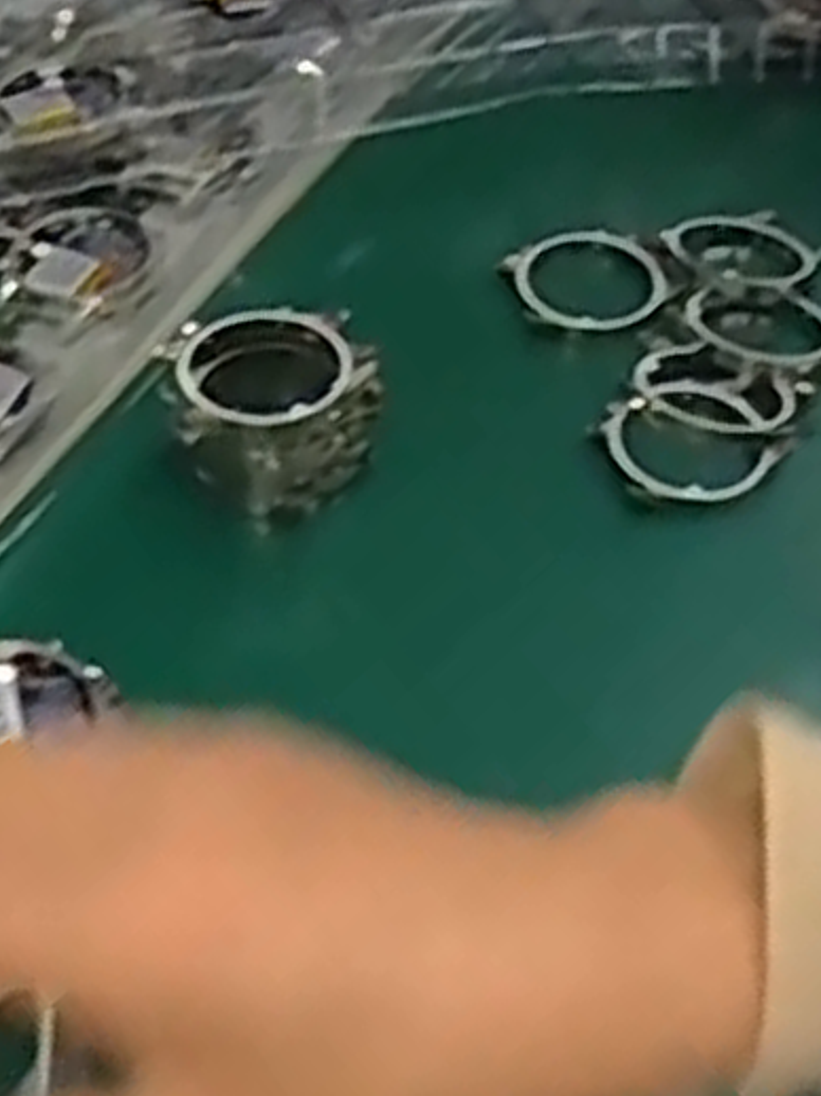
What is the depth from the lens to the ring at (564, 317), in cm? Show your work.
Edge pixels: (509, 281), (669, 281)
Physical size across the view ≈ 5.1 cm
Apparent size = 669 − 509 = 160 px
Focal length ≈ 1680 px
Distance = focal length × physical size ÷ apparent size = 1680 × 5.1 ÷ 160 = 53.5 cm
